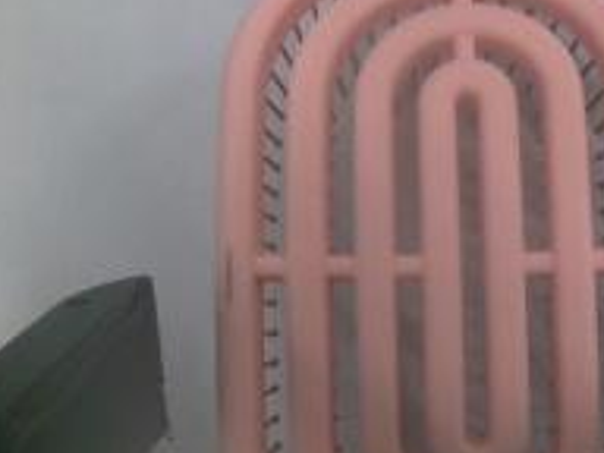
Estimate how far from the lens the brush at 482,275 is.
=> about 3.8 in
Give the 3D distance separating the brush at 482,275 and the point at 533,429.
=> about 1.0 in
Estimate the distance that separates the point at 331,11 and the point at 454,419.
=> about 2.5 in
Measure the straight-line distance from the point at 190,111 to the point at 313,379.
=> about 2.6 in
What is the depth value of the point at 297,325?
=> about 3.8 in
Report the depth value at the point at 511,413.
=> about 3.6 in
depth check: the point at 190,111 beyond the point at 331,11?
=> yes
